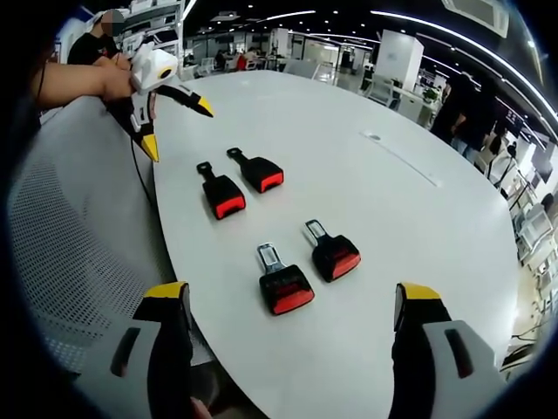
- Figure out whether the point at (209,83) or the point at (303,68) is nearer the camera.
- Looking at the point at (303,68) and the point at (209,83), what sits nearer the lens is the point at (209,83).
- which is nearer, the point at (226,262) or the point at (386,133)
- For the point at (226,262) versus the point at (386,133), closer to the camera is the point at (226,262).
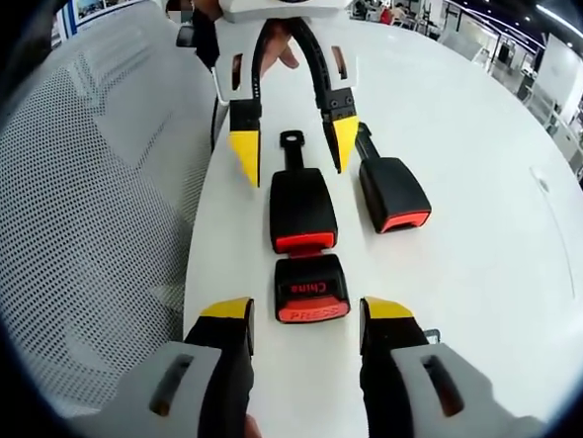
- Figure out whether the point at (336,308) or the point at (337,208) is nearer the camera.
- Looking at the point at (337,208) and the point at (336,308), what sits nearer the lens is the point at (336,308).
- which is nearer, the point at (288,159) or the point at (245,229)
- For the point at (288,159) versus the point at (245,229), closer to the camera is the point at (245,229).
